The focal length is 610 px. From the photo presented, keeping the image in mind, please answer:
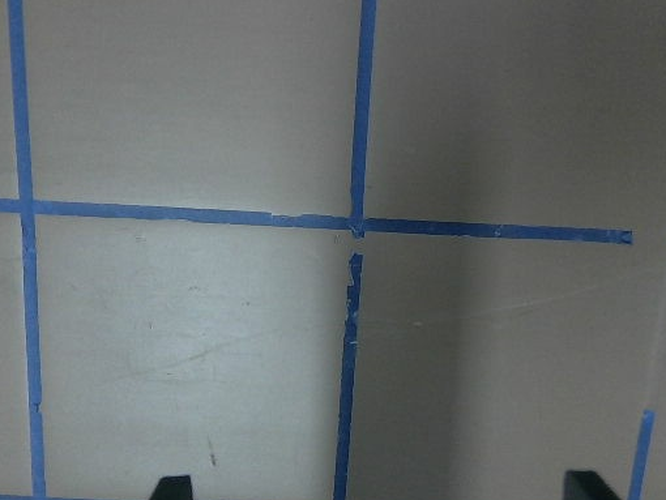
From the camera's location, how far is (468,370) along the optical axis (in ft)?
1.532

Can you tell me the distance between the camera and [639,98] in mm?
433

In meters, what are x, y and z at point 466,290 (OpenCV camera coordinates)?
(0.101, 0.031, 0.456)

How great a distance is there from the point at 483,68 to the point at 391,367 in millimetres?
229

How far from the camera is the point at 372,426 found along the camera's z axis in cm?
47.4

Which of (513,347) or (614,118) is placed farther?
(513,347)

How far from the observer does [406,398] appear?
470 mm

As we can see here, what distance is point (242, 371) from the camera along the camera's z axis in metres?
0.463

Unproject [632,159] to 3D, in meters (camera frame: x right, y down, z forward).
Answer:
(0.216, -0.065, 0.441)

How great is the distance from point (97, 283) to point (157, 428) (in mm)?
123

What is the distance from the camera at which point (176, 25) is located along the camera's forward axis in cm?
41.8

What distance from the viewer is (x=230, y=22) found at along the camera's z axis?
418 millimetres

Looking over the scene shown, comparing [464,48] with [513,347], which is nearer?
[464,48]

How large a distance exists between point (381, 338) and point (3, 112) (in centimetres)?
31.7

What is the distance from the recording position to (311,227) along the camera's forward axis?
1.459ft

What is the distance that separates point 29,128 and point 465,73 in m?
0.309

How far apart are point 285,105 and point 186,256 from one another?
132 millimetres

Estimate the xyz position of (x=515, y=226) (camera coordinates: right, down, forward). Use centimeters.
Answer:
(13.4, -1.7, 44.8)

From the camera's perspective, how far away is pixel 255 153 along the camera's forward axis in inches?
17.11

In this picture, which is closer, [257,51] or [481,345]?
[257,51]

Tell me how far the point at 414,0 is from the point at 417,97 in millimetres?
64
